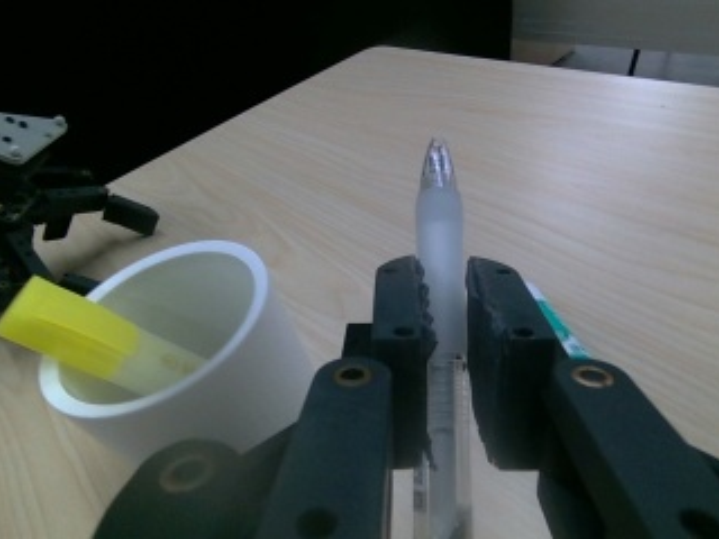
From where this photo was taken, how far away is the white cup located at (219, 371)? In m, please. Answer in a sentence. Measured from the camera, the white cup located at (219, 371) is 0.161 m away.
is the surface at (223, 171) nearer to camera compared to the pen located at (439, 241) no
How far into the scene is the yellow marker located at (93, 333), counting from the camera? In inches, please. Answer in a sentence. The yellow marker located at (93, 333) appears at a camera distance of 7.2 in.
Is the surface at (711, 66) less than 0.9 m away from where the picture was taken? no
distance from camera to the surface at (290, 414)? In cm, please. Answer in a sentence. The range from the camera to the surface at (290, 414) is 19.8 cm.
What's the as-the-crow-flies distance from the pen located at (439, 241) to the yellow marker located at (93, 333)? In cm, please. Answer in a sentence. As the crow flies, the pen located at (439, 241) to the yellow marker located at (93, 333) is 14.0 cm.
